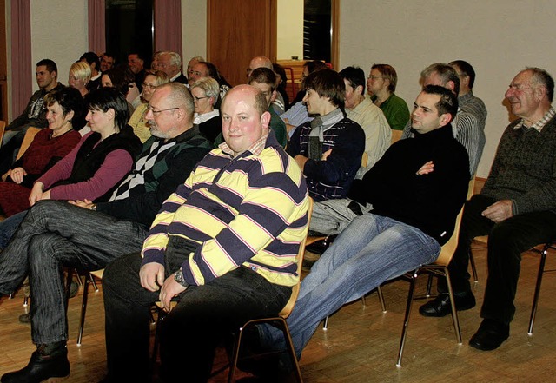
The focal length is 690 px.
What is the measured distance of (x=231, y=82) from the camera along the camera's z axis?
1005cm

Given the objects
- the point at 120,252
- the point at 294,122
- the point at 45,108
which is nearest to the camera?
the point at 120,252

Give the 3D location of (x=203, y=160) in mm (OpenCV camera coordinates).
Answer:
(-289, -122, 2670)

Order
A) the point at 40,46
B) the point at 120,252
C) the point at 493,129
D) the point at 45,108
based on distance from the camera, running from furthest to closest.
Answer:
the point at 40,46 > the point at 493,129 > the point at 45,108 > the point at 120,252

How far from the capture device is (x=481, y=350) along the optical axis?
307 centimetres

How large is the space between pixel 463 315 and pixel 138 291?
1803mm

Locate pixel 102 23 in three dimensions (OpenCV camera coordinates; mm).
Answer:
(-2521, -2403, 9836)

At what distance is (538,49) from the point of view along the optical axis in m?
5.94

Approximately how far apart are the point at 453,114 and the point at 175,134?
1285 mm

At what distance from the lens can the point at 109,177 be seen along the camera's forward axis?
3.33m

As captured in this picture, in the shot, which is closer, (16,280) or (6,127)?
(16,280)

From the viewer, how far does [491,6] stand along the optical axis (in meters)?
6.28

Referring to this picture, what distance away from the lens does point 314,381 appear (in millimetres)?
2770

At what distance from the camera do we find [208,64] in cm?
631

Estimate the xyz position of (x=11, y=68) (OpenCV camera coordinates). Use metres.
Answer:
(-3.65, -1.69, 9.40)

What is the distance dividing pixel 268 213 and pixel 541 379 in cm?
139

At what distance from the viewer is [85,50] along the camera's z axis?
9766 millimetres

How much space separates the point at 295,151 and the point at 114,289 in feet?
4.92

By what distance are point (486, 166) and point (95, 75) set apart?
15.6 ft

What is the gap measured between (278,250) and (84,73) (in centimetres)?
487

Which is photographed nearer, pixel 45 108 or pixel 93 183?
pixel 93 183

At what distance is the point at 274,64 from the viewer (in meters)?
7.21
